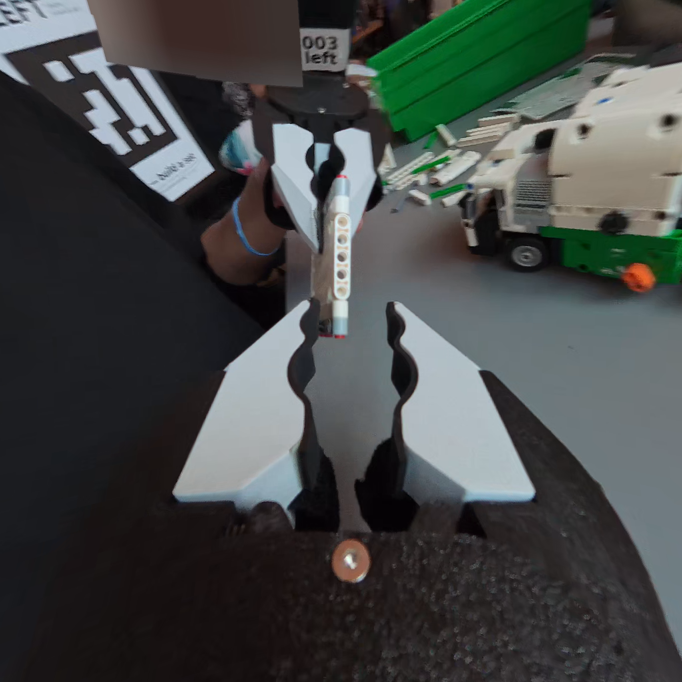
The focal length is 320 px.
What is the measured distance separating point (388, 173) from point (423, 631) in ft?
1.705

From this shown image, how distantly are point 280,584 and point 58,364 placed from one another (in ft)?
0.746

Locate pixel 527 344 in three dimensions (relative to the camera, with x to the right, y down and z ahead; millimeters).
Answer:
(119, 2, 199)

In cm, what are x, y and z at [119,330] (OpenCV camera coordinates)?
(-15.8, -0.8, 24.1)

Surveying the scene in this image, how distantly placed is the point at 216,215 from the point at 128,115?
197mm

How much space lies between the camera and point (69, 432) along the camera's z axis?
196 millimetres

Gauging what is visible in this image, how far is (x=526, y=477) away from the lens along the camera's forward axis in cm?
6.4

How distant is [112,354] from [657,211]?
32.9cm

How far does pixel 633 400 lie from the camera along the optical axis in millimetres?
154

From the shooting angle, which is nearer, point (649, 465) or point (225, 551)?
point (225, 551)

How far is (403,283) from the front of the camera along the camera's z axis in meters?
0.292

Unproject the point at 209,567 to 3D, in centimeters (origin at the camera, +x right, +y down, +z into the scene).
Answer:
(-2.0, 3.4, 5.0)

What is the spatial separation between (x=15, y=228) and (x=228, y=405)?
0.240m

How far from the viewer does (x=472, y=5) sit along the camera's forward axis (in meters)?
0.537

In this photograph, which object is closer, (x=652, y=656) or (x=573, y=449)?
(x=652, y=656)

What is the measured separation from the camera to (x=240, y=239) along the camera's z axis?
1.166 ft

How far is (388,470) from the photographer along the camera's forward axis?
189 mm

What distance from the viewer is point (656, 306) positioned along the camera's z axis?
6.92 inches

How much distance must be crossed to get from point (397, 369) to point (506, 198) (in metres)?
0.164

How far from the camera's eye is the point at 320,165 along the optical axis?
0.776 feet

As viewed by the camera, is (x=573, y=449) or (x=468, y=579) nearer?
(x=468, y=579)
